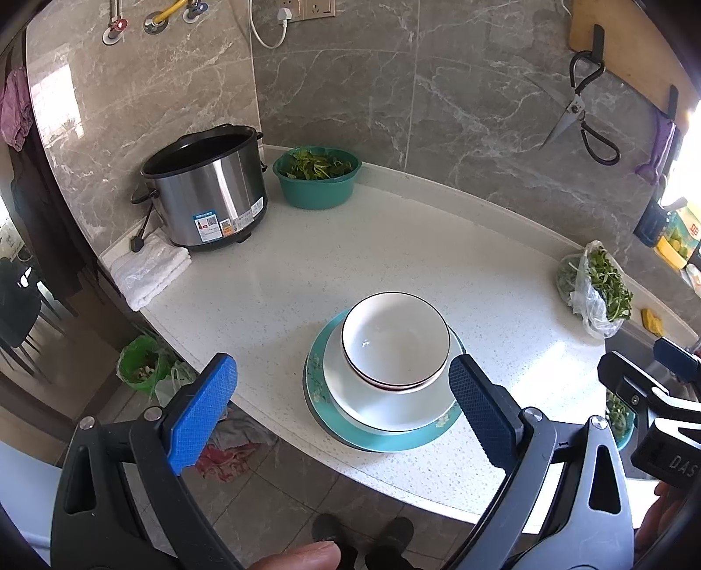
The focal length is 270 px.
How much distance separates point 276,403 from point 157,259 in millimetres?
384

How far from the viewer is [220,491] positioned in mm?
786

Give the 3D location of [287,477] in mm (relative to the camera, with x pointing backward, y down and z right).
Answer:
(-869, 794, -226)

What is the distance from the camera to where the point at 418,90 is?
45.0 centimetres

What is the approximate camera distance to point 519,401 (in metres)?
0.305

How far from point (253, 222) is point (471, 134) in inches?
19.17

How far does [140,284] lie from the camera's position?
41.2 centimetres

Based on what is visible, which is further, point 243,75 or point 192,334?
point 243,75

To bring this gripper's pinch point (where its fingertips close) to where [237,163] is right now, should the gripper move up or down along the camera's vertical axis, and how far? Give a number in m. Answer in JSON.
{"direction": "up", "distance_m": 0.236}

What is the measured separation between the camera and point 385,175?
2.063 feet

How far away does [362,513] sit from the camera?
769mm

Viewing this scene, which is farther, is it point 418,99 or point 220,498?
point 220,498

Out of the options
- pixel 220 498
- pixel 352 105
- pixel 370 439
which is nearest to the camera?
pixel 370 439

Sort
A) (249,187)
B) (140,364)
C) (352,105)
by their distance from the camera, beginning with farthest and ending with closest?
1. (140,364)
2. (352,105)
3. (249,187)

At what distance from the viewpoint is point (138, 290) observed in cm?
40.1

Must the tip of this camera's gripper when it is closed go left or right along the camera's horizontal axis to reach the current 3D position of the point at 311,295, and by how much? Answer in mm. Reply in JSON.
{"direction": "left", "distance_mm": 51}

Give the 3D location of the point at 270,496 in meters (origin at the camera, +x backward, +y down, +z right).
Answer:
(-0.801, 0.867, -0.291)

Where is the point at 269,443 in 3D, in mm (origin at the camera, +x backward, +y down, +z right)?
(-948, 677, -306)

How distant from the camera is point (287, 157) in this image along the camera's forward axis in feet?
1.939

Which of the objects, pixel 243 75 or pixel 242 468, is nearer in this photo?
pixel 243 75

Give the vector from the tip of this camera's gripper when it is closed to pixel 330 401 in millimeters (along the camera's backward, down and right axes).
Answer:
(-152, 100, -14)

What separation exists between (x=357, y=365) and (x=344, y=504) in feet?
3.155

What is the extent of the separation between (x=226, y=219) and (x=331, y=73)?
1.396ft

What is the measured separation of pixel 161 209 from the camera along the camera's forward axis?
415mm

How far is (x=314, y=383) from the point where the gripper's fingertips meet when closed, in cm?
19.2

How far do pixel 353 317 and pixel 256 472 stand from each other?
1015 millimetres

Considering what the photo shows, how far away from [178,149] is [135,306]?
351 millimetres
